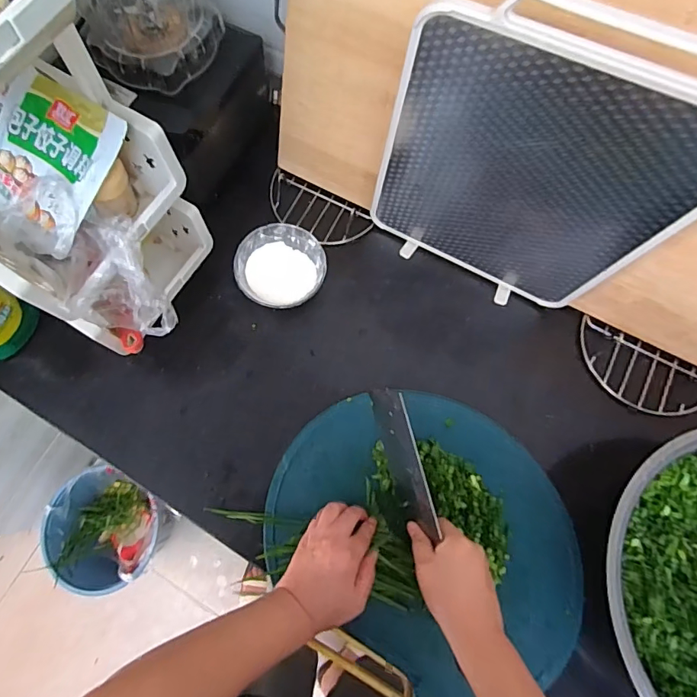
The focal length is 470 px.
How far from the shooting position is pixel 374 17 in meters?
0.46

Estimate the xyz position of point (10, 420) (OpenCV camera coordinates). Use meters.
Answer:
(-0.650, 0.136, 0.836)

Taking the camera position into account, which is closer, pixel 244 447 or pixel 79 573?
pixel 244 447

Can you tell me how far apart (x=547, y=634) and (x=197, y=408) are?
1.543 ft

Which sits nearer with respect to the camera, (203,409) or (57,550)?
(203,409)

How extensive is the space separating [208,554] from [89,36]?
118.7 cm

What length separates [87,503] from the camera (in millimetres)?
1084

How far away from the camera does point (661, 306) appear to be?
62.3 centimetres

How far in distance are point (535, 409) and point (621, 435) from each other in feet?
0.33

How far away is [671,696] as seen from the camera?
1.796 feet

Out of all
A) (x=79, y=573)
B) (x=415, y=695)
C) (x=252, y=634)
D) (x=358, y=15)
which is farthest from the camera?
(x=79, y=573)

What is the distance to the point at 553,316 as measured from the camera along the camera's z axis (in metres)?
0.68

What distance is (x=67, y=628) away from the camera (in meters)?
1.18

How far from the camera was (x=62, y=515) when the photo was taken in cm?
100.3

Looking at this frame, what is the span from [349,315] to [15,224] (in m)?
0.41

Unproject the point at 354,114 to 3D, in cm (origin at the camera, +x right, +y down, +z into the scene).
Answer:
(0.4, -29.7, 56.8)

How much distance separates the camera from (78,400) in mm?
591

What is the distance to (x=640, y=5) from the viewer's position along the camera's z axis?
381mm

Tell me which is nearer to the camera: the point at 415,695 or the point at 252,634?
the point at 252,634

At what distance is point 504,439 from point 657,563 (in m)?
0.18

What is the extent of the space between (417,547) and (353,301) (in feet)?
1.04

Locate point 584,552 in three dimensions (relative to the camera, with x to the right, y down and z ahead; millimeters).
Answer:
(264, 230, 608)

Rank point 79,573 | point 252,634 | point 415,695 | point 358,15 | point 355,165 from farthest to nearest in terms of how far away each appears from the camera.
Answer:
point 79,573, point 355,165, point 415,695, point 358,15, point 252,634
